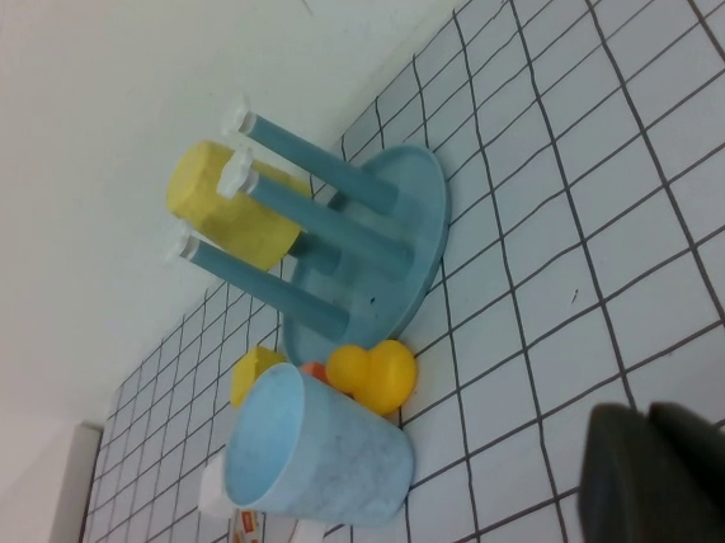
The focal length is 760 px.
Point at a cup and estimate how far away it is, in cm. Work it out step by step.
Location: (318, 454)
Edge pixels: (236, 420), (402, 503)
Size in pixels = sqrt((402 - 236)^2 + (503 - 420)^2) = 186 px
Actual size: about 9.4 cm
Depth = focal length * actual size / size in pixels = 760 * 9.4 / 186 = 38.4 cm
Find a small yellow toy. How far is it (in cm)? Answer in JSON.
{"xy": [373, 372], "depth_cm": 41.5}
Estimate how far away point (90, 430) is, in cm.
80.7
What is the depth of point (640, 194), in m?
0.347
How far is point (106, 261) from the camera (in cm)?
68.2
